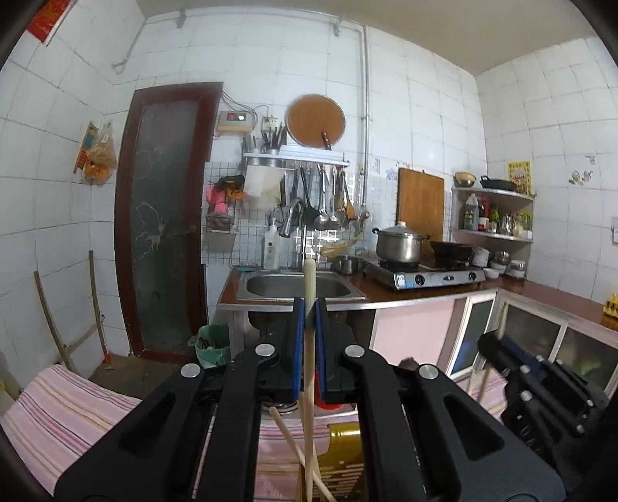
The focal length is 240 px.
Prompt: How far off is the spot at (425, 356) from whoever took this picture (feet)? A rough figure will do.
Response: 4ft

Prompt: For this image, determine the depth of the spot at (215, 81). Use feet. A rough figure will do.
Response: 4ft

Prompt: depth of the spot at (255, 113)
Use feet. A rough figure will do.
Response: 4ft

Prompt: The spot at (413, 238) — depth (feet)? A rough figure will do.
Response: 4ft

